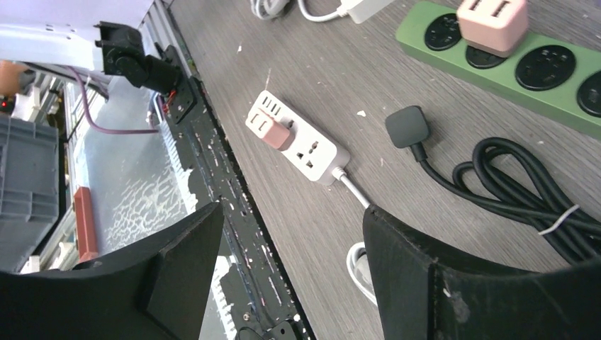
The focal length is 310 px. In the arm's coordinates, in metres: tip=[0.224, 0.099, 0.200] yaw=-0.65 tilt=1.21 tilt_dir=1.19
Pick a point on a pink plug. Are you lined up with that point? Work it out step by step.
Pink plug: at (493, 19)
Spot straight below the gripper: (404, 231)
Offset right in the image: about 0.100 m
Offset up in the image: about 0.140 m
Image right, in the arm's axes = (cos(yaw), sin(yaw)) = (cos(-0.65), sin(-0.65)) = (0.796, -0.605)
Image up, in the arm's axes = (-sin(yaw), cos(yaw)) = (0.605, 0.796)
Move = offset right * image right + offset up * image up = 0.100 * (0.796, -0.605) + 0.140 * (0.605, 0.796) = (0.164, 0.051) m
Goal = tip + move = (0.224, 0.099) + (0.164, 0.051) = (0.388, 0.150) m
Length of the move = sqrt(0.164^2 + 0.051^2) = 0.172 m
Lined up (within 0.02 m)? 0.172 >= 0.02, so no
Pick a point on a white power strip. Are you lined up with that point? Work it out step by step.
White power strip: at (310, 149)
Spot straight below the gripper: (404, 231)
Offset right in the image: about -0.092 m
Offset up in the image: about 0.096 m
Image right, in the arm's axes = (cos(yaw), sin(yaw)) = (cos(-0.65), sin(-0.65)) = (0.796, -0.605)
Image up, in the arm's axes = (-sin(yaw), cos(yaw)) = (0.605, 0.796)
Move = offset right * image right + offset up * image up = -0.092 * (0.796, -0.605) + 0.096 * (0.605, 0.796) = (-0.015, 0.132) m
Goal = tip + move = (0.224, 0.099) + (-0.015, 0.132) = (0.209, 0.231) m
Length of the move = sqrt((-0.015)^2 + 0.132^2) = 0.133 m
Lined up (within 0.02 m)? 0.133 >= 0.02, so no
